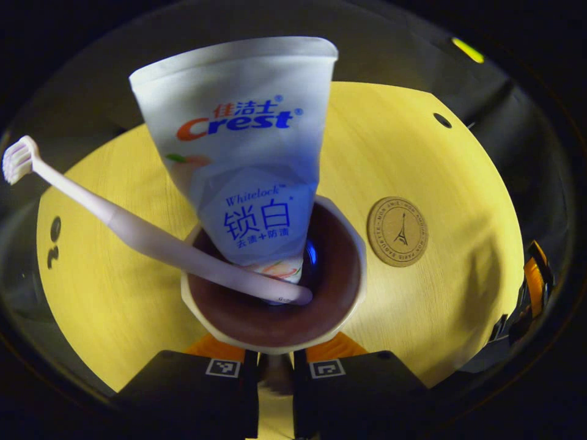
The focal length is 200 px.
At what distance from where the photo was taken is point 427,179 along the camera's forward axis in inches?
9.15

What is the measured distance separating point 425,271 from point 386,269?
0.067m

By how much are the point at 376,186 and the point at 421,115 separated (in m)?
0.264

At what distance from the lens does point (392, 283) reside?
191 millimetres

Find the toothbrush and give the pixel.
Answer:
(132, 226)

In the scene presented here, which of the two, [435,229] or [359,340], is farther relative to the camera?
[435,229]

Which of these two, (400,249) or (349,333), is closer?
(349,333)

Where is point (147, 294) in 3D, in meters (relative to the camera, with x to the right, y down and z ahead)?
(-0.159, 0.093, 0.156)

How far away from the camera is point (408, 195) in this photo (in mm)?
220

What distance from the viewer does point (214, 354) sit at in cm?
6.4

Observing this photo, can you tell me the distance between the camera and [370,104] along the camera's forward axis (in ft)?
0.849

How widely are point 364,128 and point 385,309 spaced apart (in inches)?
10.50

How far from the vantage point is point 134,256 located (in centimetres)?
16.4

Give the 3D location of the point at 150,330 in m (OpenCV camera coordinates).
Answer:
(-0.161, 0.145, 0.143)

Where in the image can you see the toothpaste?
[245,153]

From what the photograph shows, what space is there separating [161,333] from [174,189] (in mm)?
191

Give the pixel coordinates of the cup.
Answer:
(269, 324)

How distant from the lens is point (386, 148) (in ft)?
0.771

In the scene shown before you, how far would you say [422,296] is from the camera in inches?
7.58

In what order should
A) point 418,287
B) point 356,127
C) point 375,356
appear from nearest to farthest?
point 375,356 → point 418,287 → point 356,127
